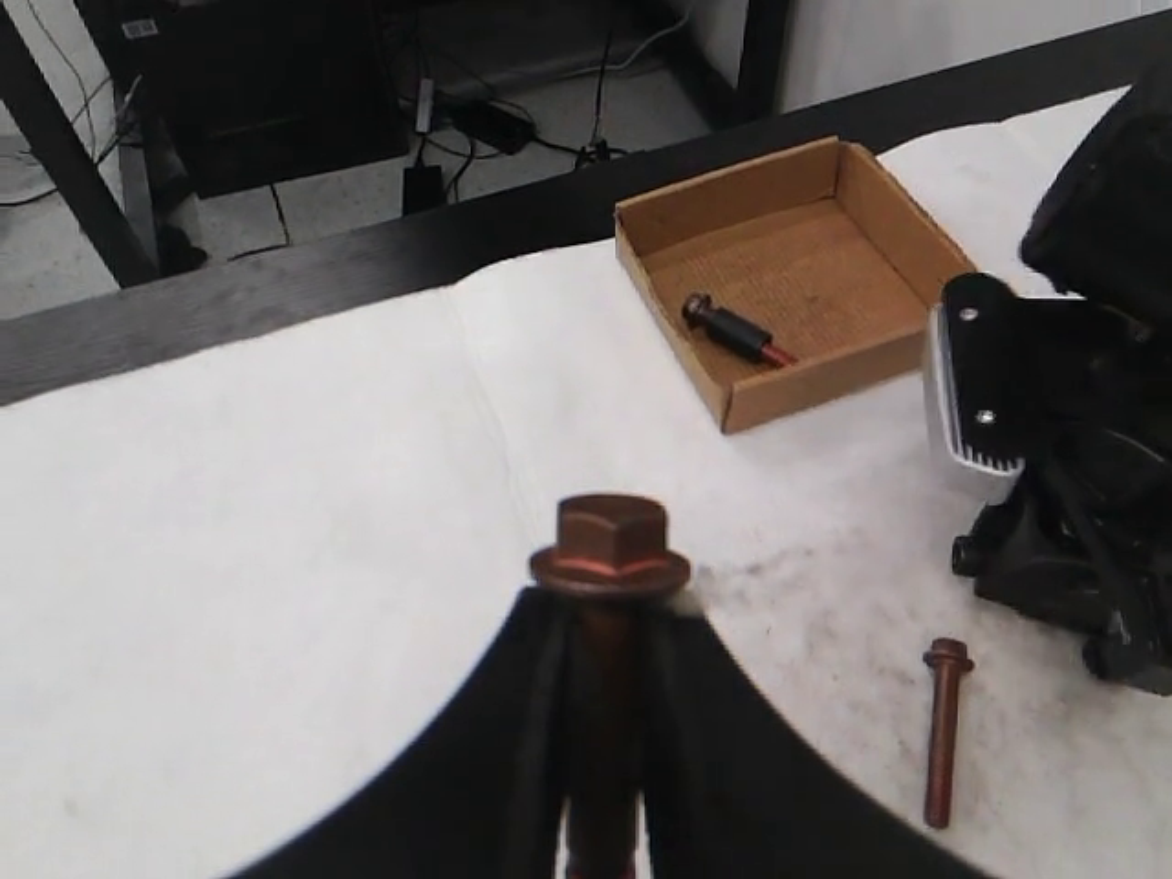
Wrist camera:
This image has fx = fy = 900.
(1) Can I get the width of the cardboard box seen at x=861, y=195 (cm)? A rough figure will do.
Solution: 17 cm
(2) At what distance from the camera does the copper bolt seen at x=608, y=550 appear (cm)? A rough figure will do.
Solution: 11 cm
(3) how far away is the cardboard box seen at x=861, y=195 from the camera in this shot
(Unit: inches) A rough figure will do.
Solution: 22 in
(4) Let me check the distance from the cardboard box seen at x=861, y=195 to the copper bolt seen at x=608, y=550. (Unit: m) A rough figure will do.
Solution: 0.50 m
